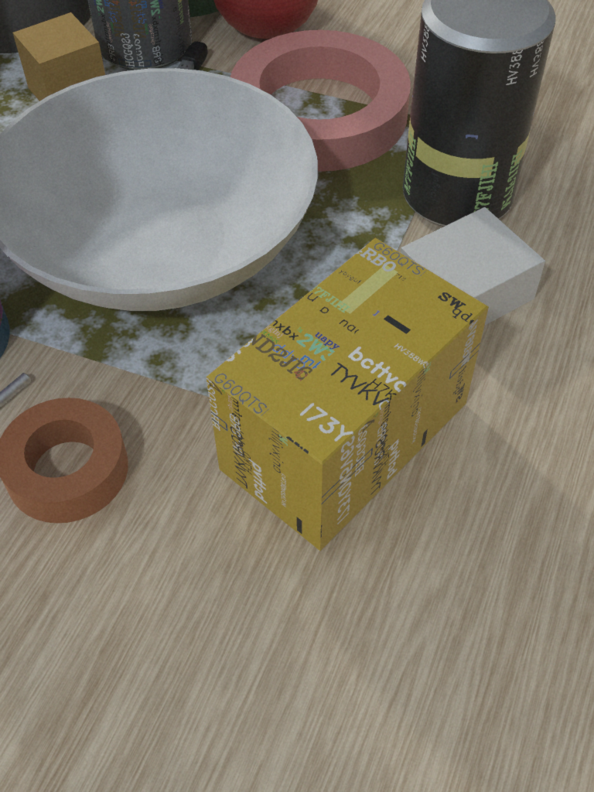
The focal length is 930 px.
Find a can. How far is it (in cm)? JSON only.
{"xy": [473, 104], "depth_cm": 46.7}
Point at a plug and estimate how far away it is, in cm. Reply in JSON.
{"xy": [193, 56], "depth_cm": 62.3}
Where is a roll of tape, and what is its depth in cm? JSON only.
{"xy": [344, 66], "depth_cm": 61.5}
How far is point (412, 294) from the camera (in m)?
0.411
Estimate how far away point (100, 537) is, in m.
0.423
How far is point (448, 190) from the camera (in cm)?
51.4
